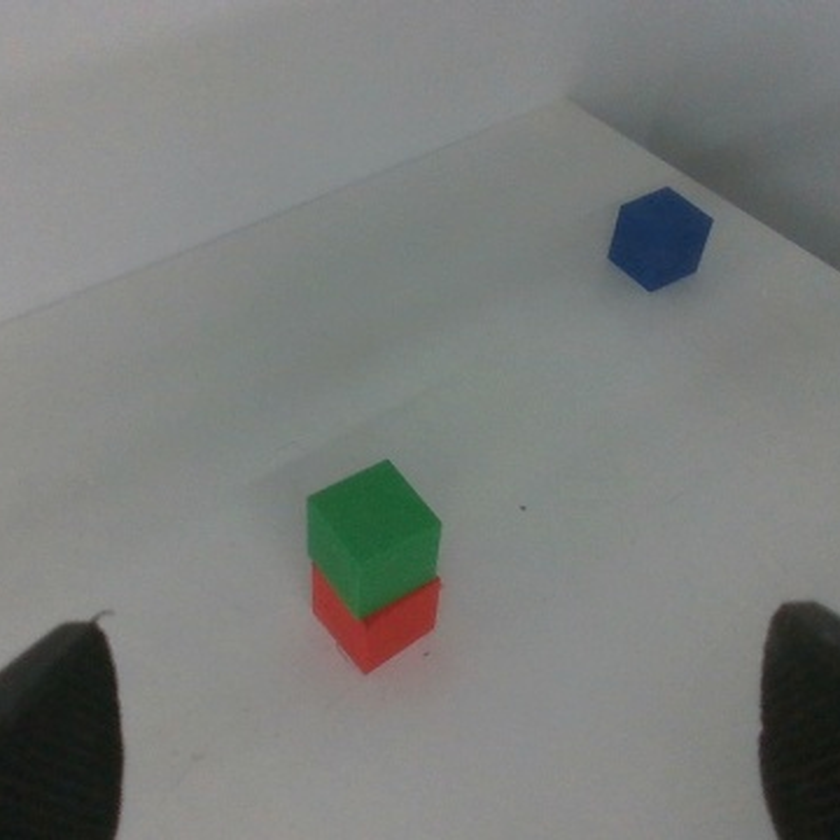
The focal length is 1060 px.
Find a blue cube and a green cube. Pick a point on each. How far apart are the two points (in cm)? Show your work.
Blue cube: pixel (661, 236), depth ~ 77.1 cm
Green cube: pixel (369, 521), depth ~ 51.8 cm
Gap in the image plane ~ 27.5 cm
Depth gap = 77.1 - 51.8 = 25.3 cm
Distance = sqrt(gap in the image plane**2 + depth gap**2) = sqrt(27.5**2 + 25.3**2) = 37.4 cm
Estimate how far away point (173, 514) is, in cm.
65.7
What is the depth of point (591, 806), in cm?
53.9
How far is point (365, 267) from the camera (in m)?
0.830
